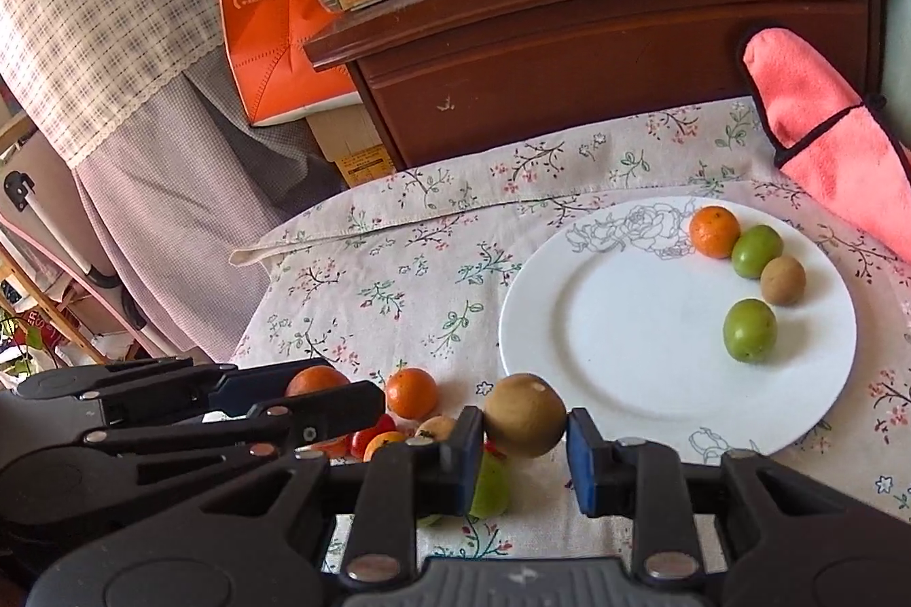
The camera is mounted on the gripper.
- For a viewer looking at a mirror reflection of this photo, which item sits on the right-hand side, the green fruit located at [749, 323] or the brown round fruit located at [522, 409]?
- The brown round fruit.
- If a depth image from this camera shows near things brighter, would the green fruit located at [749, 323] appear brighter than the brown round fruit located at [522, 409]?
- No.
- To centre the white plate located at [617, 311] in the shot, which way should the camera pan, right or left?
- Right.
